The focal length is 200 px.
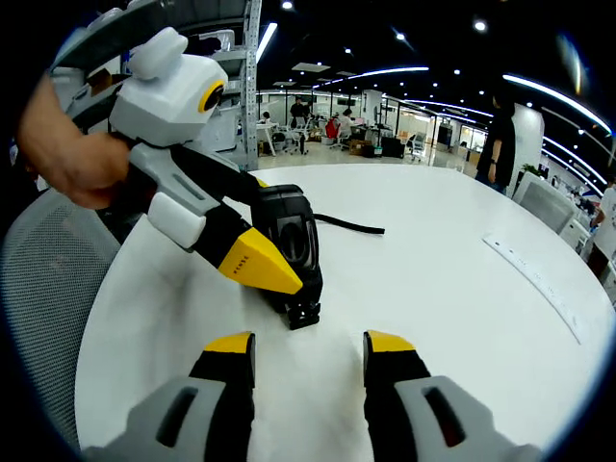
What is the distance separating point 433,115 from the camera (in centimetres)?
489.8

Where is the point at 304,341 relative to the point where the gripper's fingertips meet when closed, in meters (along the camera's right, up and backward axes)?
(-0.010, -0.015, -0.012)

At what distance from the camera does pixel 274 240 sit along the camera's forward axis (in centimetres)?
13.2

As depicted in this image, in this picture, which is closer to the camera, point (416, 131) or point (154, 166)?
point (154, 166)

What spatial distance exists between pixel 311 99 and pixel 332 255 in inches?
256.38

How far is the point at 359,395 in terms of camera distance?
10.1 centimetres

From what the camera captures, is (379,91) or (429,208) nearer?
(429,208)

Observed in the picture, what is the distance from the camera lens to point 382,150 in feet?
14.16

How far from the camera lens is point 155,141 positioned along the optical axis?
84 millimetres

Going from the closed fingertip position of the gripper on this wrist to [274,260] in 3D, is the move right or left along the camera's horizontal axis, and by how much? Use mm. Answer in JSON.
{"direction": "left", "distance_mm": 24}

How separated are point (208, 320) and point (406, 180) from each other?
0.53 meters

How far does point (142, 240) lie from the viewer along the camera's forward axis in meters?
0.23

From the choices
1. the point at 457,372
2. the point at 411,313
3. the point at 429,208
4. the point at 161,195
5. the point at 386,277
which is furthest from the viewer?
the point at 429,208

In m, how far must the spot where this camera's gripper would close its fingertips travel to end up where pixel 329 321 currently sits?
0.03

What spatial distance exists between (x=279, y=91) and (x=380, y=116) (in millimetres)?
3137

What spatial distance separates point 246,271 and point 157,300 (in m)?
0.13

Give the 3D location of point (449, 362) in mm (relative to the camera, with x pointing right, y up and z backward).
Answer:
(108, -98, -110)

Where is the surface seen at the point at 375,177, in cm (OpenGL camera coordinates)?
(16.1, 15.3, -48.3)

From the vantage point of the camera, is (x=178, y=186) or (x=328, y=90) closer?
(x=178, y=186)

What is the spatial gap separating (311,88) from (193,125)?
6.79m

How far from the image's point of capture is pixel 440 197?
0.40 metres

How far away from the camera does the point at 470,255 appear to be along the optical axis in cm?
22.4

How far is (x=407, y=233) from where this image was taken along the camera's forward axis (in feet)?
0.87

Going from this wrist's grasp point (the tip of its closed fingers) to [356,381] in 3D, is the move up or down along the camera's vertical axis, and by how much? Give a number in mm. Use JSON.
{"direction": "down", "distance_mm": 34}

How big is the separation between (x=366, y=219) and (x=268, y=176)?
0.905ft

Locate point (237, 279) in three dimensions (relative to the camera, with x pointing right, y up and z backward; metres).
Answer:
(-0.041, -0.023, -0.106)

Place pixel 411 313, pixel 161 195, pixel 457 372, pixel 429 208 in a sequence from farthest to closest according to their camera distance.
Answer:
1. pixel 429 208
2. pixel 411 313
3. pixel 457 372
4. pixel 161 195
